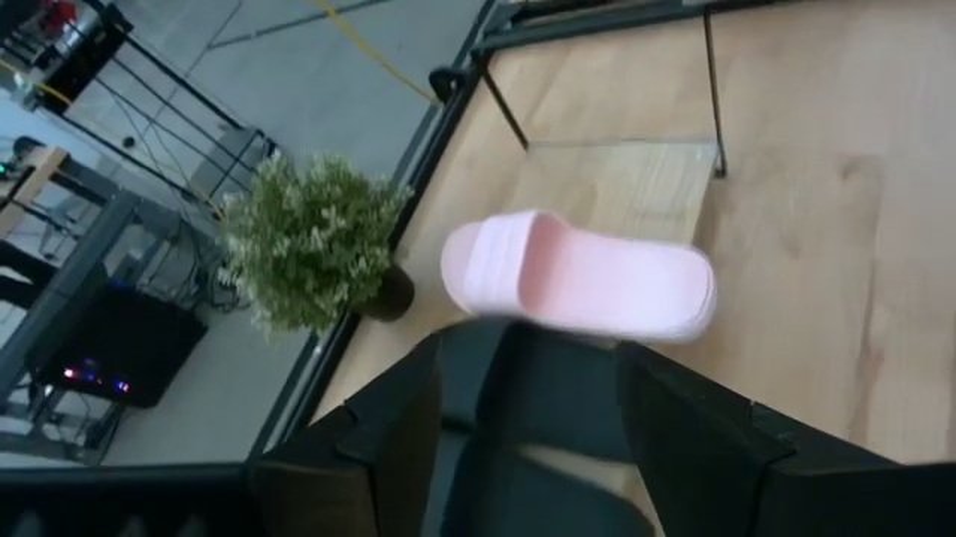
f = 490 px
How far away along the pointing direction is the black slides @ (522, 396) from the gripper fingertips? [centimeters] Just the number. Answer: 22.0
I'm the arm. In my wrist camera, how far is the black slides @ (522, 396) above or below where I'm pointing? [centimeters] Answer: down by 15.9
